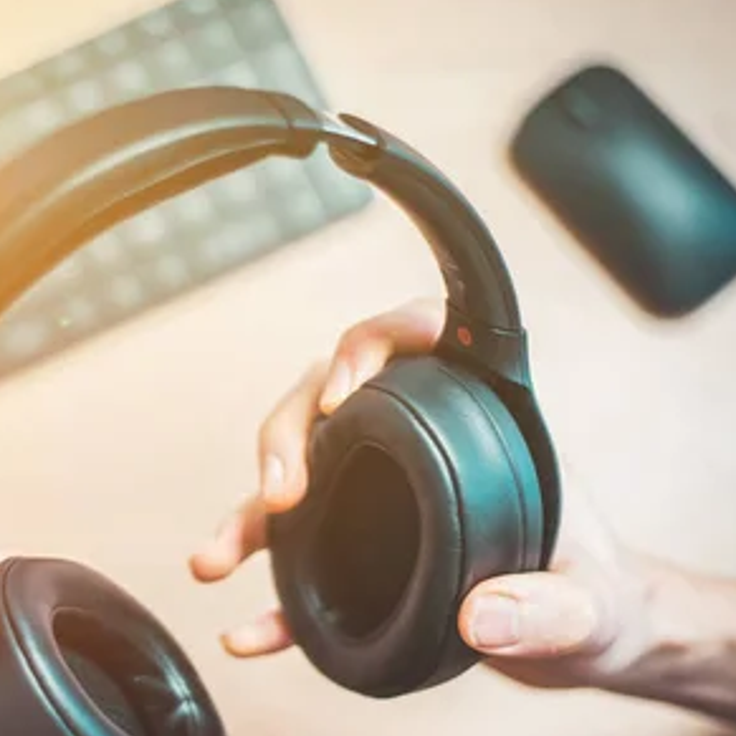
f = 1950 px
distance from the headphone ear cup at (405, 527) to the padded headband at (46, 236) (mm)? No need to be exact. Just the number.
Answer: 215
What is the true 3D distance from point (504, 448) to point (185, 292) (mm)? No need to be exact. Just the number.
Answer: 180
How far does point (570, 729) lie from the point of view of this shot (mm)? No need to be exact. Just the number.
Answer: 678
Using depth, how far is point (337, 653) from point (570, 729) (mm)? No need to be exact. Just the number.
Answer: 127
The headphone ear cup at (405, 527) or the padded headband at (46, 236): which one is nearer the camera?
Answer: padded headband
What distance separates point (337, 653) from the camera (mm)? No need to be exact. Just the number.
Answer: 595
